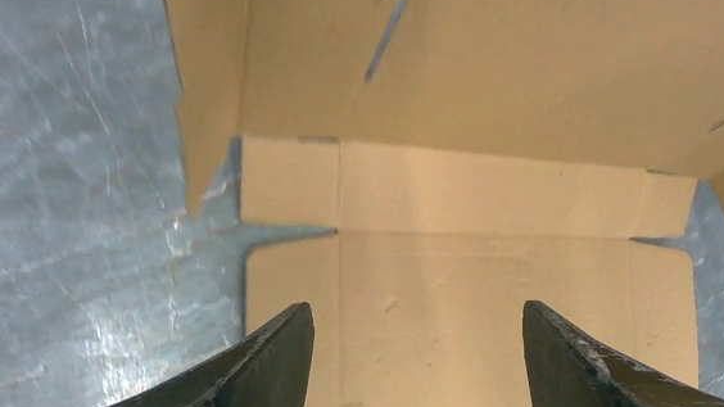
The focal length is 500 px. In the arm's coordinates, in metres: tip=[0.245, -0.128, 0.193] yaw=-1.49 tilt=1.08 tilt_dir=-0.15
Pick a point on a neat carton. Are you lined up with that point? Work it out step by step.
Neat carton: pixel (543, 113)
Where the gripper would land, going straight down: (301, 318)
Gap right in the image ~ 0.141 m
Gap up in the image ~ 0.130 m
Image right, in the arm's axes = (cos(yaw), sin(yaw)) = (cos(-1.49), sin(-1.49)) = (0.081, -0.997)
Image up, in the arm's axes = (-sin(yaw), cos(yaw)) = (0.997, 0.081)
Move = gap right * image right + gap up * image up = 0.141 * (0.081, -0.997) + 0.130 * (0.997, 0.081) = (0.141, -0.130) m
Target = tip + move = (0.245, -0.128) + (0.141, -0.130) = (0.386, -0.258) m
Length of the move = sqrt(0.141**2 + (-0.130)**2) = 0.192 m
Lined up (within 0.02 m)? 0.192 >= 0.02, so no
